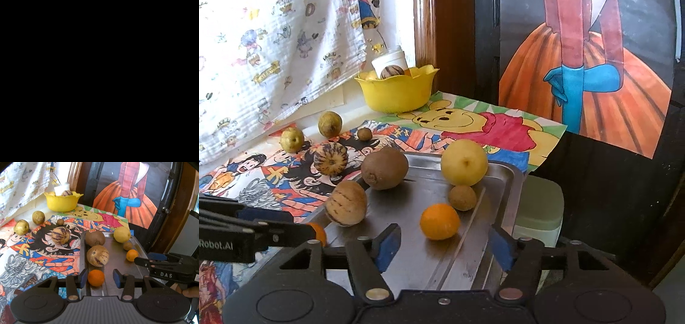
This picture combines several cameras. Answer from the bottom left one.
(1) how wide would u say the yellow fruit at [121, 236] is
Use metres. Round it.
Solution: 0.06
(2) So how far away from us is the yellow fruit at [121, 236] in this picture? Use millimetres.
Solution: 283
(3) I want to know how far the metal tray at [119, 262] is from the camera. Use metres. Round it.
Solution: 0.24
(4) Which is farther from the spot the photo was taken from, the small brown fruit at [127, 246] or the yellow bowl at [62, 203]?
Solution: yellow bowl
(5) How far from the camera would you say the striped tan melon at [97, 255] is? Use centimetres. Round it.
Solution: 19
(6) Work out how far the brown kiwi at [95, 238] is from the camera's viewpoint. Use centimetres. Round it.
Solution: 24
